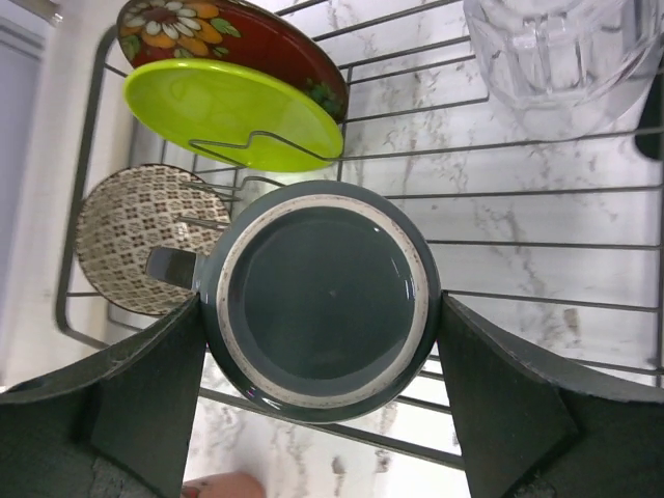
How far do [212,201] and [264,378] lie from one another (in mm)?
239

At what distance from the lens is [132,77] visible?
0.24m

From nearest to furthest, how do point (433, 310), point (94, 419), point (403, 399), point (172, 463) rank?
1. point (94, 419)
2. point (172, 463)
3. point (433, 310)
4. point (403, 399)

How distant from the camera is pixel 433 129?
28.9cm

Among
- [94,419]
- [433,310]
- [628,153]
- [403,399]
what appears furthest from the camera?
[403,399]

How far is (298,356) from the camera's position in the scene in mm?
131

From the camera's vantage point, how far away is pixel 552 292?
0.24 m

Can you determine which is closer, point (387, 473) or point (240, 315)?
point (240, 315)

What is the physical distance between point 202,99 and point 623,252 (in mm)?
259

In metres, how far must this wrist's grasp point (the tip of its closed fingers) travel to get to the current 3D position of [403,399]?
0.16

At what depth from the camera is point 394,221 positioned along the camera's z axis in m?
0.13

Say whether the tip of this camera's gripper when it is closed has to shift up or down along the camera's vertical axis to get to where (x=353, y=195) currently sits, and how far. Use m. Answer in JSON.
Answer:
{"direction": "up", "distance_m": 0.039}

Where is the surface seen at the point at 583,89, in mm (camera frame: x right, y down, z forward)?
(114, -72, 180)

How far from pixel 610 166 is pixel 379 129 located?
155 mm

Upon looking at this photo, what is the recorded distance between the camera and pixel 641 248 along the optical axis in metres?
0.21

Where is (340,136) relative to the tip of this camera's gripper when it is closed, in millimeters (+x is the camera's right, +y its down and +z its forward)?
(9, -96, 119)

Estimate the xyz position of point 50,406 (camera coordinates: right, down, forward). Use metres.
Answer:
(-0.043, 0.024, 0.061)

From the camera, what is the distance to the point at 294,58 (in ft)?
0.78

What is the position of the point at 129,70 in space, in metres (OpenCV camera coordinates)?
(-0.206, -0.184, 0.411)

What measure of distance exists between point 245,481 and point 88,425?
29.6cm

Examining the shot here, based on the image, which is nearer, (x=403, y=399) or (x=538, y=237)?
(x=538, y=237)

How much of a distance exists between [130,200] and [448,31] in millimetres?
280

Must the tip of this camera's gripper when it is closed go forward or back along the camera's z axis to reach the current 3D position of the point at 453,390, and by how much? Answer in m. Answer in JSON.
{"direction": "back", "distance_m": 0.022}

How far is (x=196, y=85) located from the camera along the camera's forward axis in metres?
0.24

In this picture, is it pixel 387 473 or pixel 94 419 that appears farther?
pixel 387 473

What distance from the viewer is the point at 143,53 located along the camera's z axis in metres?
0.28

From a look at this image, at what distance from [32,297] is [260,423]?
308 mm
